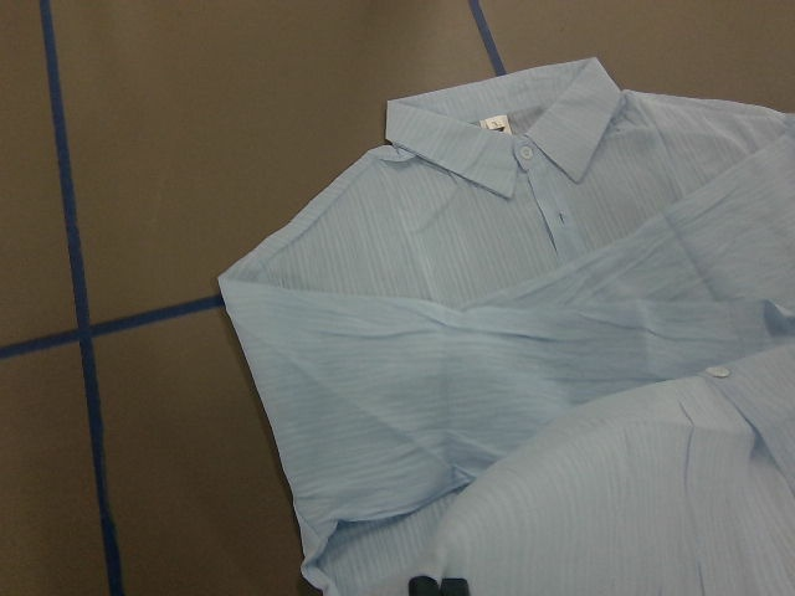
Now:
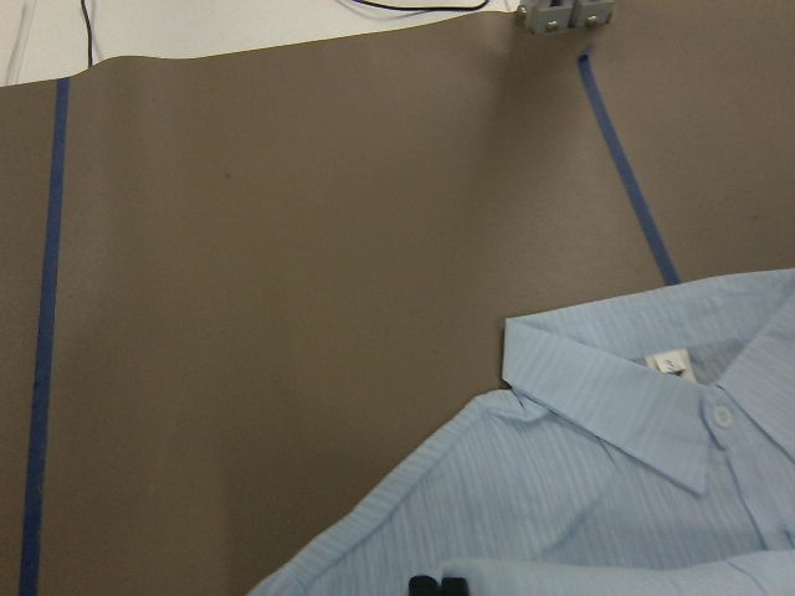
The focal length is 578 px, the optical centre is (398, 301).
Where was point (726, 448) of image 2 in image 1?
[527, 171]
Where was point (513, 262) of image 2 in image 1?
[391, 64]
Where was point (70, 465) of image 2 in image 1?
[93, 207]
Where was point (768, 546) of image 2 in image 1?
[548, 223]
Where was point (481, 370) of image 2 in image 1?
[371, 134]
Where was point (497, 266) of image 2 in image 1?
[380, 67]
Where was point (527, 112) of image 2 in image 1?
out of view
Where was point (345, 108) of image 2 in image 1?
out of view
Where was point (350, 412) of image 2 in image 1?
[284, 165]
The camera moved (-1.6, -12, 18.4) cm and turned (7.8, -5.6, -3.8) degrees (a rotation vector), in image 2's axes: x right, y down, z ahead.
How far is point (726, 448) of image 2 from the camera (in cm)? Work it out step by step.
Same point in image 1: (527, 171)
Lens distortion: small
With the camera's turn undone = (527, 171) rotated by (-7.8, 5.6, 3.8) degrees = (590, 260)
Disparity in y = 260 - 448 = -188 px
Pixels from centre = 260 - 301 = -41 px
Depth = (focal length * move down - pixels from centre * move ahead) / disparity = (578 * (-12) - (-41) * 18.4) / (-188) = (-6936 - (-754.4)) / (-188) = -6181.6 / (-188) = 32.9 cm
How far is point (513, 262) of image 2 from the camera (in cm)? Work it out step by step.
Same point in image 1: (391, 64)
Lens distortion: small
With the camera's turn undone = (391, 64) rotated by (-7.8, 5.6, 3.8) degrees = (459, 153)
Disparity in y = 153 - 262 = -109 px
Pixels from centre = 153 - 301 = -148 px
Depth = (focal length * move down - pixels from centre * move ahead) / disparity = (578 * (-12) - (-148) * 18.4) / (-109) = (-6936 - (-2723.2)) / (-109) = -4212.8 / (-109) = 38.6 cm
